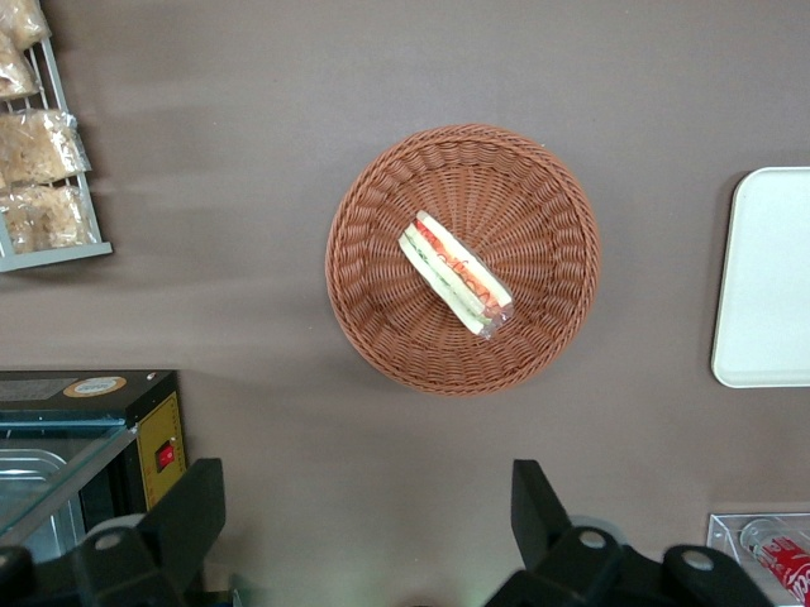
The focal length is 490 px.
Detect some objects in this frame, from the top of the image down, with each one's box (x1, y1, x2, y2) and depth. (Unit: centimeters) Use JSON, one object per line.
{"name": "gray wire rack", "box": [0, 38, 113, 272], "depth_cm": 51.7}
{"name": "plastic bagged food", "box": [0, 110, 90, 185], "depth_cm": 50.6}
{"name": "round wicker basket", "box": [327, 124, 600, 396], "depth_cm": 55.0}
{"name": "white rectangular tray", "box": [713, 167, 810, 388], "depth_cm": 60.2}
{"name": "plastic bagged food", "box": [0, 186, 96, 252], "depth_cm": 52.0}
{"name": "wrapped sandwich", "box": [399, 211, 514, 339], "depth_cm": 47.2}
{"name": "black and yellow machine", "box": [0, 371, 187, 561], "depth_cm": 45.1}
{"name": "red soda bottle", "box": [739, 518, 810, 607], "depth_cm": 63.5}

